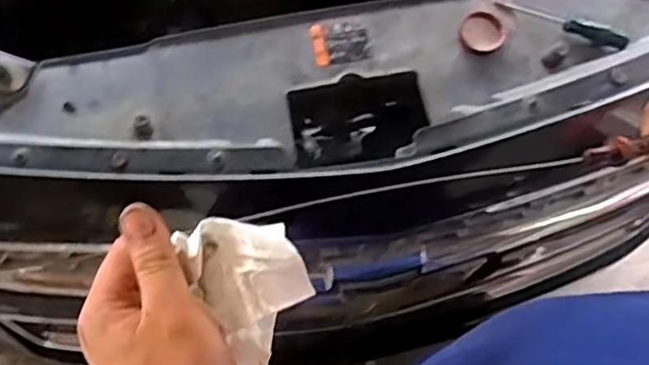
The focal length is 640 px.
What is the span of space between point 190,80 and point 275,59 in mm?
91

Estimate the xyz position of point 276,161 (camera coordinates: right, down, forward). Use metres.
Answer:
(-0.048, -0.019, 0.595)

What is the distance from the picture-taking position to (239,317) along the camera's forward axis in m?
0.345

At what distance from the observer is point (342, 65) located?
677mm

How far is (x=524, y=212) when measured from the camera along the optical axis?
72.6 centimetres

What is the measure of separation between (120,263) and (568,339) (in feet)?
0.837

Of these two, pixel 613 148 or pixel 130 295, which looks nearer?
pixel 130 295

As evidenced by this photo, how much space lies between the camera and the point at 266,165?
592 mm

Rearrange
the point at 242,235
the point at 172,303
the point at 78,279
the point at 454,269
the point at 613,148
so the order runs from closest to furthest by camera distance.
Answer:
the point at 172,303 < the point at 242,235 < the point at 613,148 < the point at 78,279 < the point at 454,269

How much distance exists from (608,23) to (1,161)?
652 mm

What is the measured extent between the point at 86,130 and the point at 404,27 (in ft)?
1.144

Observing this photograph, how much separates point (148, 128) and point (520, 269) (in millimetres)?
531

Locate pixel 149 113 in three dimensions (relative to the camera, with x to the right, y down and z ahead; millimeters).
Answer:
(-178, -70, 625)

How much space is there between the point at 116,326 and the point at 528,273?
0.696m

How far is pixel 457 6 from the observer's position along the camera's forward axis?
725 millimetres

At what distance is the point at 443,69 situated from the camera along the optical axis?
0.698m

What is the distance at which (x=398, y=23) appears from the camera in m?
0.706

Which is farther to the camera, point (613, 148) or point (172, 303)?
point (613, 148)

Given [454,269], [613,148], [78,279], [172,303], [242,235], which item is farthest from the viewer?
[454,269]

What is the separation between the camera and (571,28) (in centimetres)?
75.0

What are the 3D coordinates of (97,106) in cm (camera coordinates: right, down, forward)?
(-23.1, -7.8, 61.9)

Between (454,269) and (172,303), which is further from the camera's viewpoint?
(454,269)

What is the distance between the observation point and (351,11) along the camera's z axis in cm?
69.6
